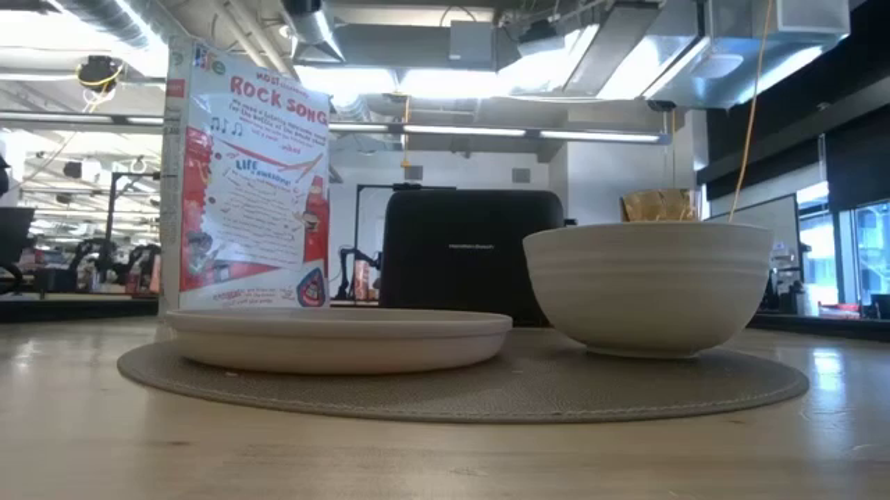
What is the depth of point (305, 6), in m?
0.468
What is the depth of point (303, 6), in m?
0.468
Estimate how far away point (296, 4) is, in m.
0.448
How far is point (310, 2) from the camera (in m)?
0.478
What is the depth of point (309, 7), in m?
0.470
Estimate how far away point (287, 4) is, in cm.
45.0
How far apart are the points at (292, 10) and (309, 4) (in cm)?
2.5
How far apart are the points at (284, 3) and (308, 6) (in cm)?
2.6
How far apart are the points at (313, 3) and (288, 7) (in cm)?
3.6
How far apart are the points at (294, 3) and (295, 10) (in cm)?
0.6
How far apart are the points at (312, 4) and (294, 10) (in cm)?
3.0
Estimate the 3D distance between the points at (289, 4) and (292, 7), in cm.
0.3
